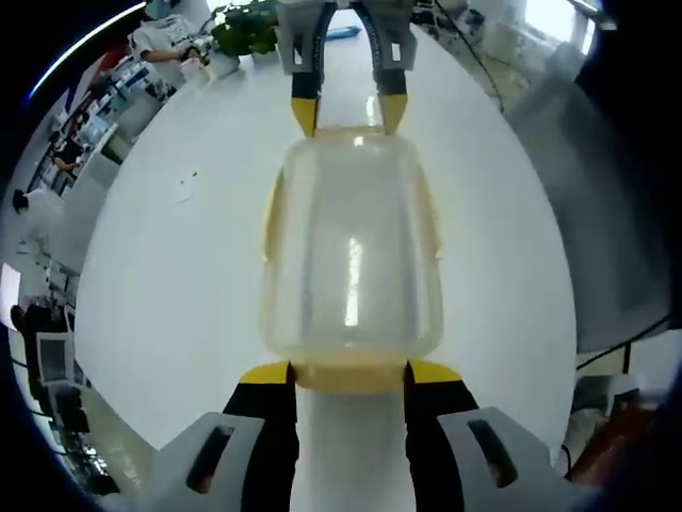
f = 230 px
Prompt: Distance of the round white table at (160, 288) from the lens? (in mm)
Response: Roughly 256 millimeters from the viewpoint.

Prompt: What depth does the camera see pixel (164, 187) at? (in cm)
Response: Looks like 33.9 centimeters.

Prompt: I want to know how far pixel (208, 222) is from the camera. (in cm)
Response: It's roughly 28.2 centimeters from the lens.

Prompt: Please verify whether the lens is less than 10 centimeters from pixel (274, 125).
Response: no

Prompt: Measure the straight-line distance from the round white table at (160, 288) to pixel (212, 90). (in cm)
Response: They're about 67.7 centimeters apart.

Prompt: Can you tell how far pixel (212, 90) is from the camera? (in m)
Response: 0.501 meters.

